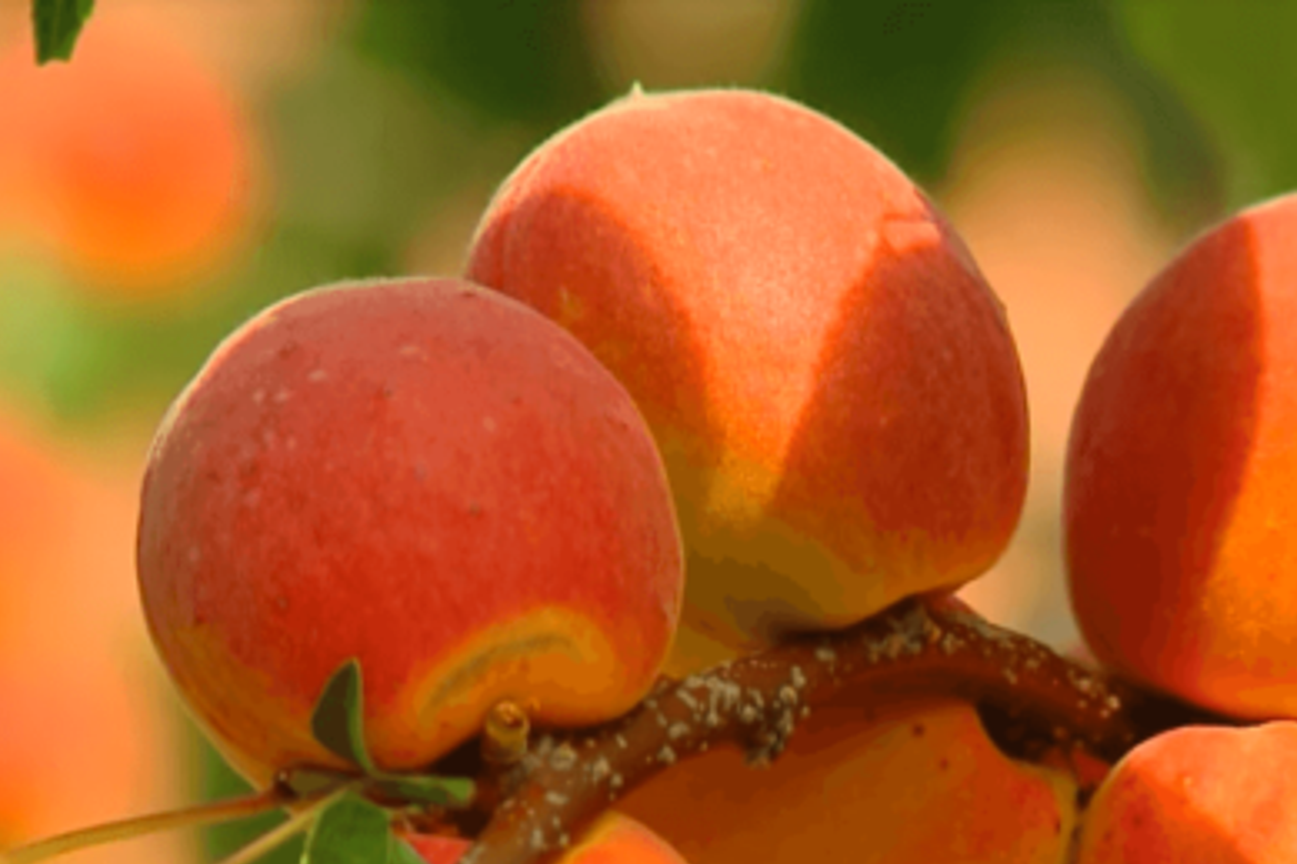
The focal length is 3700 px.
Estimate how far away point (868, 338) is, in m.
0.32
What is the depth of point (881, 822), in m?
0.33
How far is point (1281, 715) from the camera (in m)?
0.34
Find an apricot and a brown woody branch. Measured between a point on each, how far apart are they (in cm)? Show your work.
Apricot: at (775, 351), depth ≈ 31.3 cm
Brown woody branch: at (765, 728), depth ≈ 30.8 cm
Offset in the image plane ≈ 3.2 cm
Depth offset = 31.3 - 30.8 = 0.5 cm
Total distance = √(offset in the image plane² + depth offset²) = √(3.2² + 0.5²) = 3.2 cm
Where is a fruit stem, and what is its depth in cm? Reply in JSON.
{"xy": [81, 845], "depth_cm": 27.9}
